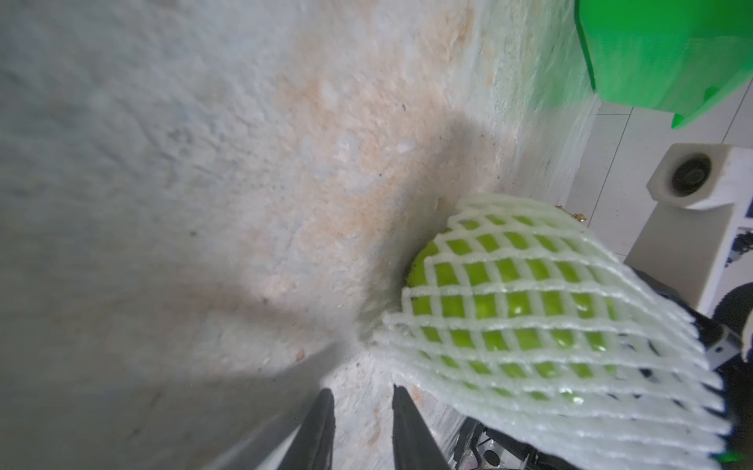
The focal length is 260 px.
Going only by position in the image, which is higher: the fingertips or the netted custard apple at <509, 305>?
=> the netted custard apple at <509, 305>
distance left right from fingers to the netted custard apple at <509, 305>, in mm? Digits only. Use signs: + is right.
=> 43
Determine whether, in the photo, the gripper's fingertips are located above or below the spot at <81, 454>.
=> above
